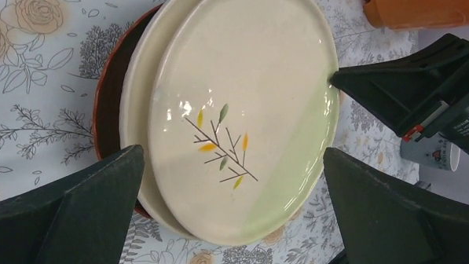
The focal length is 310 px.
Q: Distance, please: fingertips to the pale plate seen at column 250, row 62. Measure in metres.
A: 0.10 metres
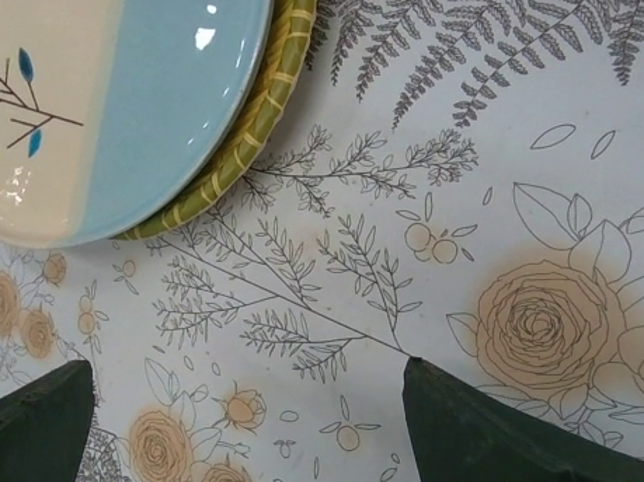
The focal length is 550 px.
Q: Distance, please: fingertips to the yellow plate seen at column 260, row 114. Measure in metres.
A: 0.10 metres
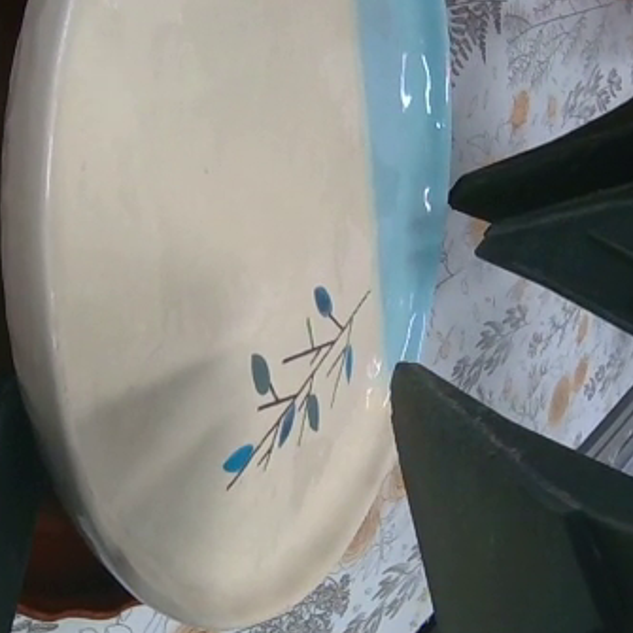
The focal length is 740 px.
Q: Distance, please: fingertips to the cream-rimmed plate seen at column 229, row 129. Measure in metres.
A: 0.05 metres
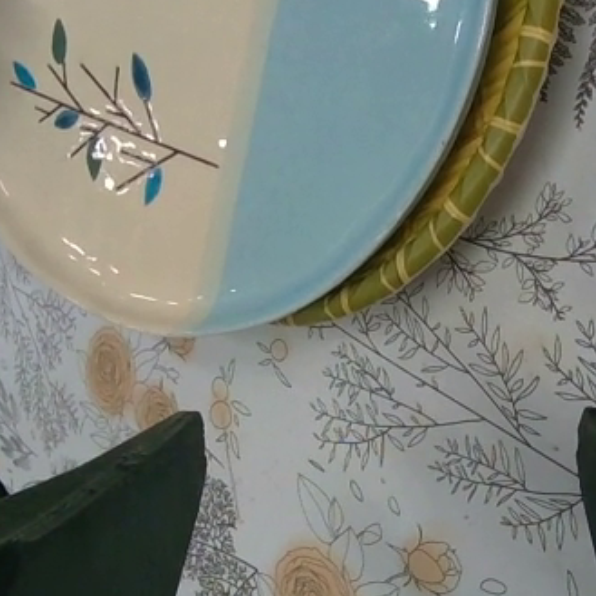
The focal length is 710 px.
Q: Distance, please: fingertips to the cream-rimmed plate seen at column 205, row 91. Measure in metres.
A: 0.12 metres
